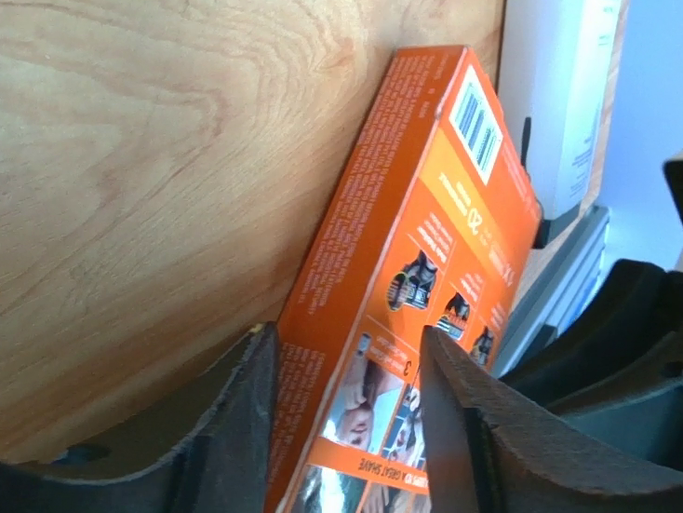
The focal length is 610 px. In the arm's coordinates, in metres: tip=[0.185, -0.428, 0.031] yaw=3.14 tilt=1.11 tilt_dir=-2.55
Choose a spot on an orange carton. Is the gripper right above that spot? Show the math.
Orange carton: at (429, 228)
Spot straight below the gripper: (349, 342)
Gap right in the image: about 0.031 m
Gap up in the image: about 0.023 m
Image right, in the arm's axes = (cos(yaw), sin(yaw)) = (cos(3.14), sin(3.14)) = (-1.000, 0.002)
Image up, in the arm's axes = (-sin(yaw), cos(yaw)) = (-0.002, -1.000)
Move = gap right * image right + gap up * image up = 0.031 * (-1.000, 0.002) + 0.023 * (-0.002, -1.000) = (-0.031, -0.023) m
Target = tip + move = (0.185, -0.428) + (-0.031, -0.023) = (0.154, -0.451) m
Length of the move = sqrt((-0.031)^2 + (-0.023)^2) = 0.039 m
Lined up (within 0.02 m)? 0.039 >= 0.02, so no
